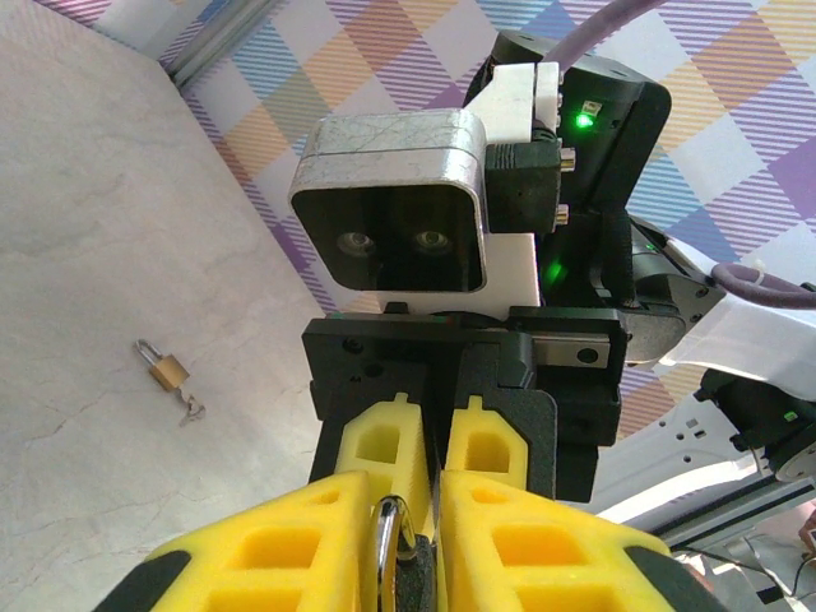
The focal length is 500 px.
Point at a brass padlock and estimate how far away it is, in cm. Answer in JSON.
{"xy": [168, 372], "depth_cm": 39.6}
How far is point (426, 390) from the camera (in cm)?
13.9
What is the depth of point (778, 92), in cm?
64.0
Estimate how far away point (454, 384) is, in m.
0.146
